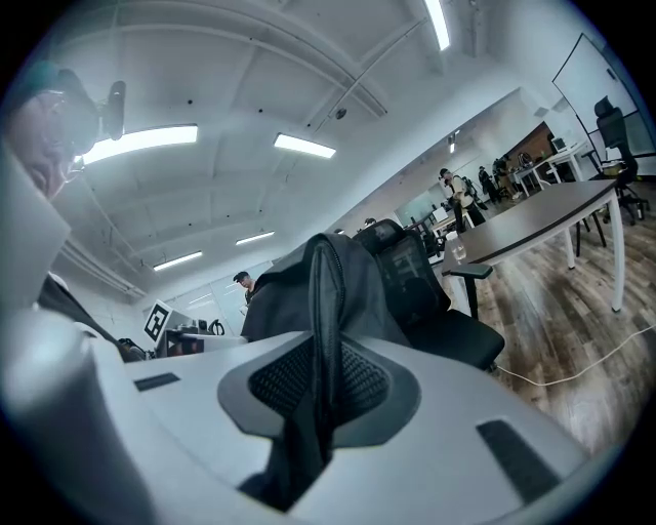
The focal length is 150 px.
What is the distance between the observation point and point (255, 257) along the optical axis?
195.42 inches

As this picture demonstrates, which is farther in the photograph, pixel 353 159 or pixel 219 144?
pixel 353 159

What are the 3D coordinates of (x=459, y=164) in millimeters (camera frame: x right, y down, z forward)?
(4482, -3237, 3850)

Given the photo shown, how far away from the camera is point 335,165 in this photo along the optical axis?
366.9 cm

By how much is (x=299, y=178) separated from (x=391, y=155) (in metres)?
2.412

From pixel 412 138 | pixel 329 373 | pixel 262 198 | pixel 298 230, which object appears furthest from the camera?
pixel 298 230

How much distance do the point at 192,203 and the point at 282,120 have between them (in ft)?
8.636

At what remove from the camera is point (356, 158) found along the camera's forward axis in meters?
3.306

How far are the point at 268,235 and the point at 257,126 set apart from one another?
302.8cm

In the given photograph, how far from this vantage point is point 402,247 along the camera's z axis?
92.5cm

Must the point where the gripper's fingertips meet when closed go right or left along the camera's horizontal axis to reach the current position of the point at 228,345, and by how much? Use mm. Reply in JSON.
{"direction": "left", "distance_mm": 124}

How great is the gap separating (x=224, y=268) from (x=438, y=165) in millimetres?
7652

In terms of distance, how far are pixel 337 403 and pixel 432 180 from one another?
20.187ft

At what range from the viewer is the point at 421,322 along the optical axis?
830mm

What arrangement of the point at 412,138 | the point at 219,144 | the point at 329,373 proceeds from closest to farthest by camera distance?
the point at 329,373 < the point at 219,144 < the point at 412,138

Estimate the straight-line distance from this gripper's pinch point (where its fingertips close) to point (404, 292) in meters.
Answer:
0.925

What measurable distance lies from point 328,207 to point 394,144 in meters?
2.342

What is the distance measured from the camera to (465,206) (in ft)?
7.138

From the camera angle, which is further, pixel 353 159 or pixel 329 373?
pixel 353 159

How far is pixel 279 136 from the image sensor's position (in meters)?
1.637

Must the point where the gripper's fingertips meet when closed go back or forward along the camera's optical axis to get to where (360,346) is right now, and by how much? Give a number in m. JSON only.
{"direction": "back", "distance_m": 0.027}

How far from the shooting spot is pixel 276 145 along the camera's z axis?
1745 mm

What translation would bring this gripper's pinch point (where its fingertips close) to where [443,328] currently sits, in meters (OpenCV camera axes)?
(0.622, 0.317, 0.572)

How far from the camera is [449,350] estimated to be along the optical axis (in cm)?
52.6

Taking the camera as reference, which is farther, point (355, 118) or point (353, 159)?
point (353, 159)

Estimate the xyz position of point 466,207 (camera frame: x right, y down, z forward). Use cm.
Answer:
(249.9, -93.5, 217.2)

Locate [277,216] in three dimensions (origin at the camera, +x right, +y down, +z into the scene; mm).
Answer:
(-1772, -1485, 5163)
